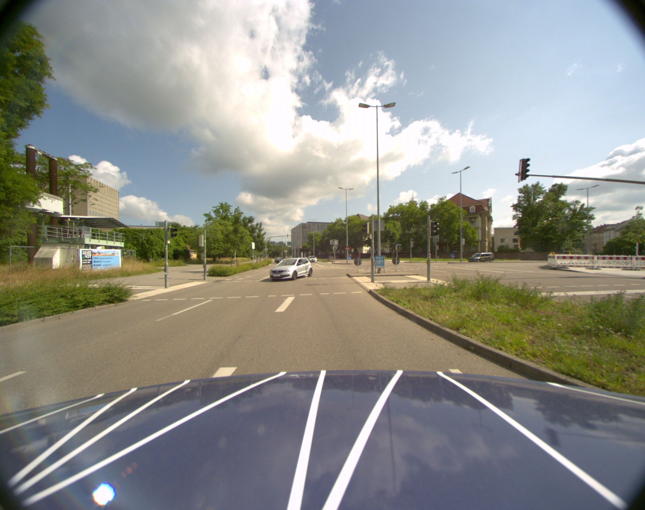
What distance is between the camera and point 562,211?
71686mm

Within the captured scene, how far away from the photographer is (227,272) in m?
18.2

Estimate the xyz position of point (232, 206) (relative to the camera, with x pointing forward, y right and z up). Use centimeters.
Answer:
(5910, -2388, 1331)

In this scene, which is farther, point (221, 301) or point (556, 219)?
point (556, 219)

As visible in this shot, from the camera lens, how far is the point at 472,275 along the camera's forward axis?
15147 millimetres

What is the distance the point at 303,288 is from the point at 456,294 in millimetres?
6698

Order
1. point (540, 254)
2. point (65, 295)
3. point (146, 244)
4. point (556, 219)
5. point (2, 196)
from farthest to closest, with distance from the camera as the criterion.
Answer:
1. point (556, 219)
2. point (540, 254)
3. point (146, 244)
4. point (2, 196)
5. point (65, 295)

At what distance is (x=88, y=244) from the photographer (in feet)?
56.2

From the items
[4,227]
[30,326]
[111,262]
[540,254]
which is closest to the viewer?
[30,326]

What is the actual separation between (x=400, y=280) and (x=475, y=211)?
78701 mm

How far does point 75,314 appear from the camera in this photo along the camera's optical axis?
674cm

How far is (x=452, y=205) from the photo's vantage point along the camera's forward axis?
66788mm

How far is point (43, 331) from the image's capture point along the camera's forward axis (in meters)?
5.64

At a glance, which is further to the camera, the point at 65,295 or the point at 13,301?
the point at 65,295

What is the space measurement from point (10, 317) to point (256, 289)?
24.4 ft

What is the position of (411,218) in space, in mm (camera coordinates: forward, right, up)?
(75815, 29362, 13042)

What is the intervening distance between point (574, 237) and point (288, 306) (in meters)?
85.8

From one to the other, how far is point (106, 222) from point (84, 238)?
1814 inches

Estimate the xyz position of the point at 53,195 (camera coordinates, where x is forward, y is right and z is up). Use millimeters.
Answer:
(21651, -25810, 5887)

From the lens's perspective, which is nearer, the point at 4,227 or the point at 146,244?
the point at 4,227

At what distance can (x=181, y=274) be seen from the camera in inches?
774

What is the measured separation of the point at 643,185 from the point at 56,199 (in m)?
43.6

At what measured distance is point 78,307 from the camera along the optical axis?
6824mm
